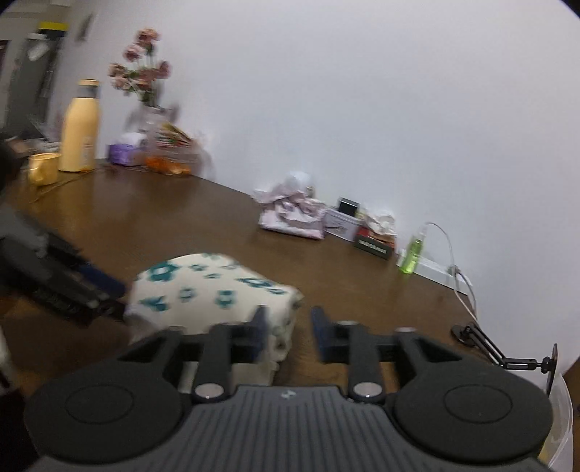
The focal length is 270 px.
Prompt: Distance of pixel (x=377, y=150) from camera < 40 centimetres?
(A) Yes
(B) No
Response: (B) No

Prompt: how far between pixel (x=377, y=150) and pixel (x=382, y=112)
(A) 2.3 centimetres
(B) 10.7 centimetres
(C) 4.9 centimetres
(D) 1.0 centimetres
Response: (B) 10.7 centimetres

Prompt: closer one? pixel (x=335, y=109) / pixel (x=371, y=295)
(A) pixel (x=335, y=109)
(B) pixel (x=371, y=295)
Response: (B) pixel (x=371, y=295)

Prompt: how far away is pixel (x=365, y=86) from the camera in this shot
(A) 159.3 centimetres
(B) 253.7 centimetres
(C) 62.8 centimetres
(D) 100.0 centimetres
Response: (C) 62.8 centimetres

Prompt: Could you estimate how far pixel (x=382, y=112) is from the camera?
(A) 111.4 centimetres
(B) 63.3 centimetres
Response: (B) 63.3 centimetres

